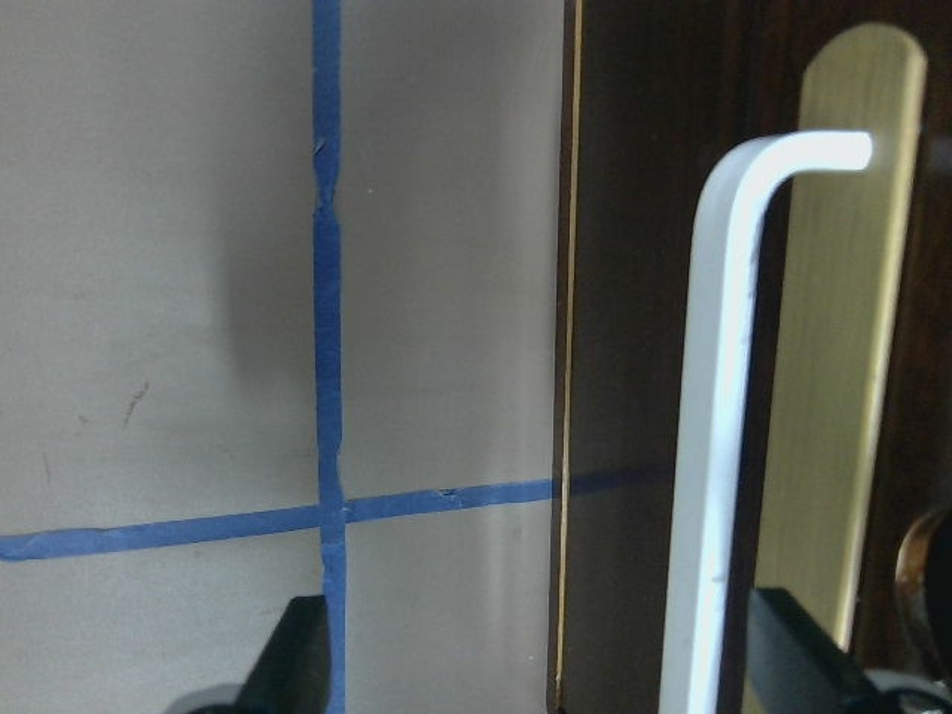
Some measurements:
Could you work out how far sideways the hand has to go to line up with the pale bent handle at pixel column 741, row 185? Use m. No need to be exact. Just about 0.04m right.
